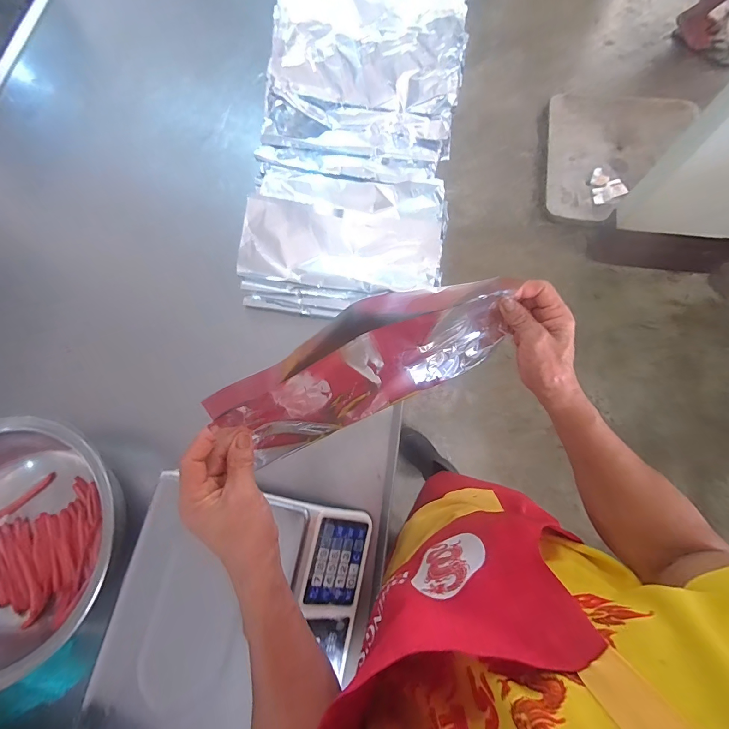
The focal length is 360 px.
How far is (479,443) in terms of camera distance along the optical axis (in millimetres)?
1456

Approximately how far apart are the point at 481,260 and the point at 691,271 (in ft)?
2.986

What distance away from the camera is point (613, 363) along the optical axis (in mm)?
1487

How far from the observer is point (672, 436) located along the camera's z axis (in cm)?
141.7

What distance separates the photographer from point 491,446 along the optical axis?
56.54 inches

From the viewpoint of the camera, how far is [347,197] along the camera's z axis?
2.294 ft

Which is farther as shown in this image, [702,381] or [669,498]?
[702,381]

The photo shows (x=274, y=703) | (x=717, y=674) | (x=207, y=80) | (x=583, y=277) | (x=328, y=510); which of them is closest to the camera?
(x=717, y=674)

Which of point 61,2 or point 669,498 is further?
point 61,2

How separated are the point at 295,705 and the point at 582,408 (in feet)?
1.321

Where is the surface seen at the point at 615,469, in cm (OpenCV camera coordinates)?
(26.6, 11.1, 38.6)

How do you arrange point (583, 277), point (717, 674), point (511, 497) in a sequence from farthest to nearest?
point (583, 277)
point (511, 497)
point (717, 674)

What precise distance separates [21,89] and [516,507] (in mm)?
1527

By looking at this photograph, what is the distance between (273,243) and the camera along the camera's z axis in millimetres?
656

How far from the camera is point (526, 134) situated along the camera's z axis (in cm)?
173.6

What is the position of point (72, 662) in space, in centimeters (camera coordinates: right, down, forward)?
(-43.0, 43.9, 53.6)

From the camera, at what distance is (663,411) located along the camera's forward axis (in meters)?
1.435

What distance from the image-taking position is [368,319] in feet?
1.294

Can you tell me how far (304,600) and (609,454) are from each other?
42.1 centimetres

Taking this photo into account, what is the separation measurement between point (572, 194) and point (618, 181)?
19.7 cm

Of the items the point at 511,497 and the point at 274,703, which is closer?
the point at 274,703

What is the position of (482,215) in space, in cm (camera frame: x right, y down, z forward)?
(52.7, -66.2, 162.1)

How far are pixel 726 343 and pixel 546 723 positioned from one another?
1960mm
